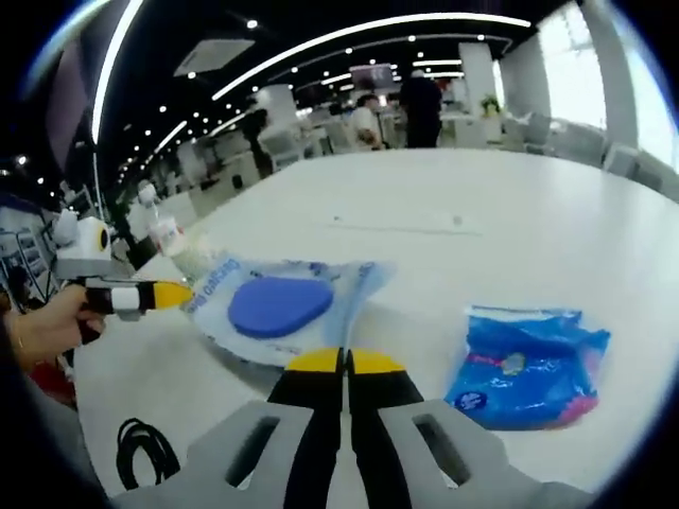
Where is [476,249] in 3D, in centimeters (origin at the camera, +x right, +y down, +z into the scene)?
(15.9, -0.1, 23.6)

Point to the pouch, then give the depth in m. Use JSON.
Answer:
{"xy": [281, 301], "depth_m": 0.183}

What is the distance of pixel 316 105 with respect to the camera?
110.30 inches

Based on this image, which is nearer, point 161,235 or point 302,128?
point 161,235

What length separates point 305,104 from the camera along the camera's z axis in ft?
9.242

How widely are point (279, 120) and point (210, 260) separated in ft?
9.262

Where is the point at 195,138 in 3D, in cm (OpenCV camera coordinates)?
(-343.2, -261.1, 391.3)

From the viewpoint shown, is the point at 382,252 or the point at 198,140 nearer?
the point at 382,252

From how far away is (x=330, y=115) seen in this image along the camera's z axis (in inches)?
113.33

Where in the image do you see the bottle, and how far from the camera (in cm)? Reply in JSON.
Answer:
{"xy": [171, 243], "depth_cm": 28.5}

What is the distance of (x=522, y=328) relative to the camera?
104 millimetres

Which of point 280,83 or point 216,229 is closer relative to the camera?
point 216,229

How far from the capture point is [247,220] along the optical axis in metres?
0.490

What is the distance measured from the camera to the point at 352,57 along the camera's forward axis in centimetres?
375.4

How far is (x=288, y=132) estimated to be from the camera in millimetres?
2422

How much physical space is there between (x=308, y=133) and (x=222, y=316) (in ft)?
10.430

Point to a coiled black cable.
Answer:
(148, 451)

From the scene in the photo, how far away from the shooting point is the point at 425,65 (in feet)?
11.520

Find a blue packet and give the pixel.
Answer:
[525,365]

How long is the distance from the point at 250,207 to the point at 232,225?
98 millimetres

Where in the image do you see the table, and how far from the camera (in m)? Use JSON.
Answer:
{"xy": [479, 211], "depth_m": 0.305}

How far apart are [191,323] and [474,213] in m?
0.432
